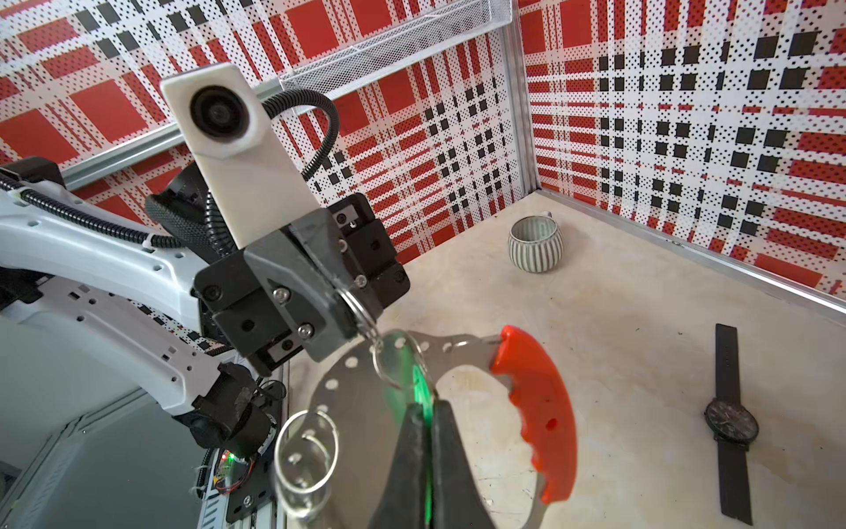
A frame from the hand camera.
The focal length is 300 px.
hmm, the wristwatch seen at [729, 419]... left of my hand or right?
right

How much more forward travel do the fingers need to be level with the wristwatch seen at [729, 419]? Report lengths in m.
0.152

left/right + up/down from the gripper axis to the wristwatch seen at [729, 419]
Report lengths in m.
right by 0.323, then down by 0.196

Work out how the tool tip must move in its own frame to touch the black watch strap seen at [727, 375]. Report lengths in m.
right by 0.358, then down by 0.185, then forward by 0.199

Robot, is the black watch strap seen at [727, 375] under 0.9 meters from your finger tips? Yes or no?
Yes.

